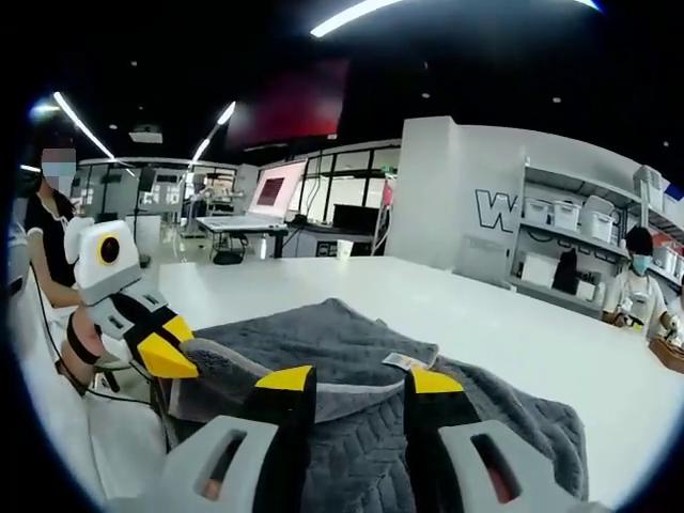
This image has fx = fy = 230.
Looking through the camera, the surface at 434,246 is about 252.8 cm away.
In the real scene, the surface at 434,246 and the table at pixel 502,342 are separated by 229.3 cm, point to point.
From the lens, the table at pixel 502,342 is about 36.3 cm away.
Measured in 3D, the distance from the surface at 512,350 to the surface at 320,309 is 38.3 cm.
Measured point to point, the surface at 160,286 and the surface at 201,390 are 35.6 cm apart.
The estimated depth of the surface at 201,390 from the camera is 13.7 cm.
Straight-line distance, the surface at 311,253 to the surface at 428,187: 158.4 cm.
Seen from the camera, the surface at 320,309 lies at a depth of 40.8 cm.
